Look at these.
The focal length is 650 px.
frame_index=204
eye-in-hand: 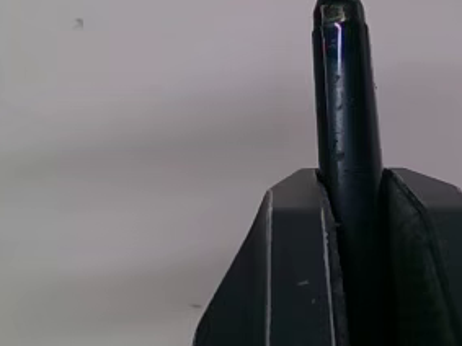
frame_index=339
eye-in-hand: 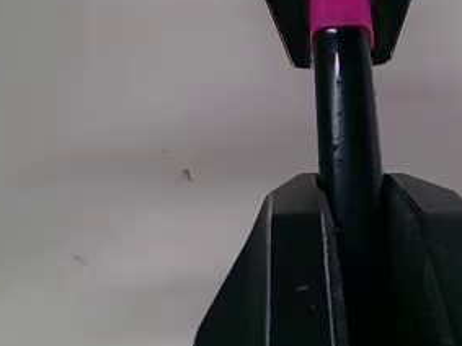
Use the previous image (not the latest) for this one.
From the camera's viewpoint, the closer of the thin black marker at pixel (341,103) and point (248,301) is point (248,301).
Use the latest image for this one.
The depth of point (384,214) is 86 mm.
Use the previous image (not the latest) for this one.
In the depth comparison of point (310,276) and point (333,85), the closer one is point (310,276).
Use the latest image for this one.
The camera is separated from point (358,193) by 87 mm.
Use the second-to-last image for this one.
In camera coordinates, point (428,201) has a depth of 74 mm.
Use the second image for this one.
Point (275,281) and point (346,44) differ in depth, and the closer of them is point (275,281).
